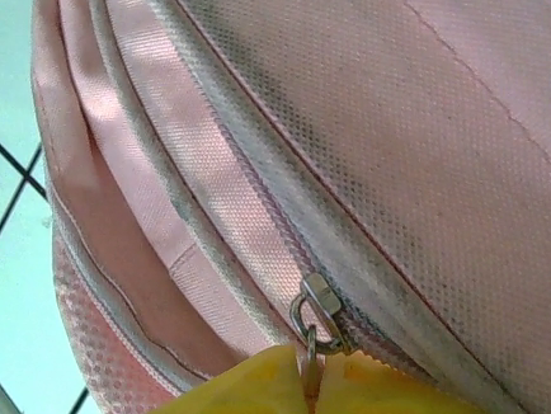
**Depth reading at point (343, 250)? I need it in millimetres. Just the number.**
84

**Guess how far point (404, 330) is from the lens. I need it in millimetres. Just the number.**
80

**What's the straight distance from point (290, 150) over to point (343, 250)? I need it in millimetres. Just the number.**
20

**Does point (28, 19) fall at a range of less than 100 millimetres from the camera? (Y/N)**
N

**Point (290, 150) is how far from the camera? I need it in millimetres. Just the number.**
89

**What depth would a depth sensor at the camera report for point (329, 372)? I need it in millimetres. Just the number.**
80

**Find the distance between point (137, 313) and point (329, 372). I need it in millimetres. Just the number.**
70

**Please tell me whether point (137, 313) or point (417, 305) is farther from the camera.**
point (137, 313)

